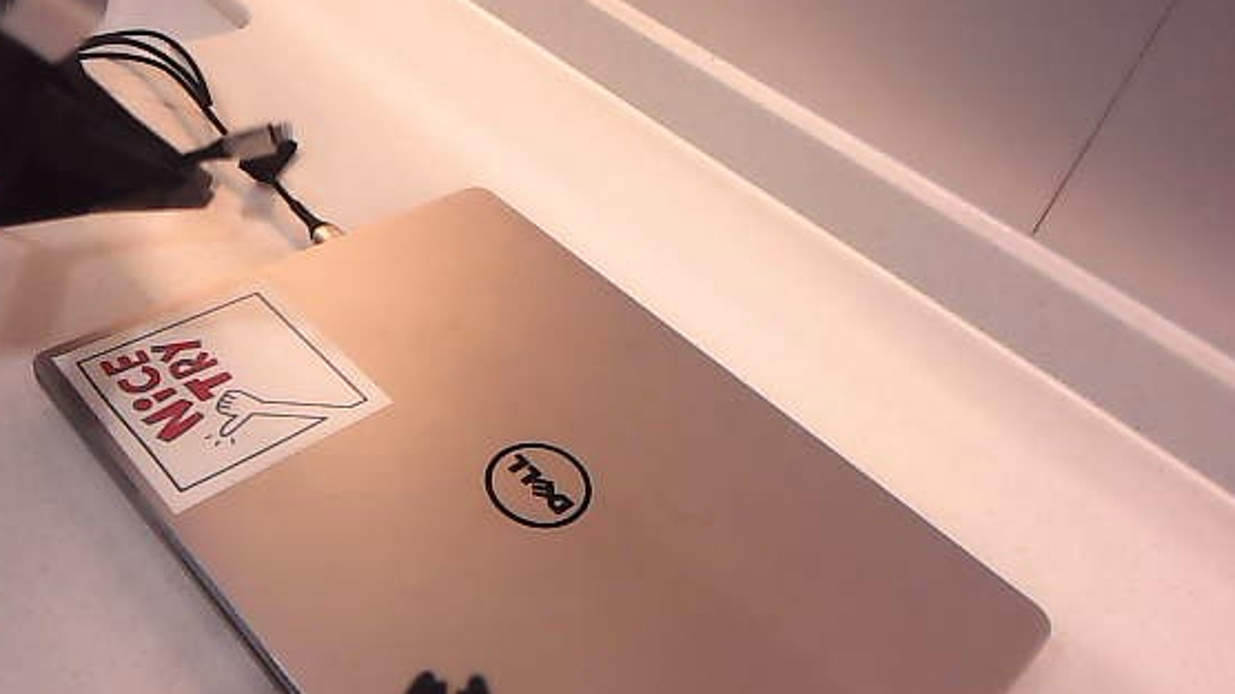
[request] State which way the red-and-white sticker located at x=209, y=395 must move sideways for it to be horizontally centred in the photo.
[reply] Right
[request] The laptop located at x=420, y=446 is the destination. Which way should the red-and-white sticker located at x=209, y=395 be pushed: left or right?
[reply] Right
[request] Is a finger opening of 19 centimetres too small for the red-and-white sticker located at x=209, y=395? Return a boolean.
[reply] False
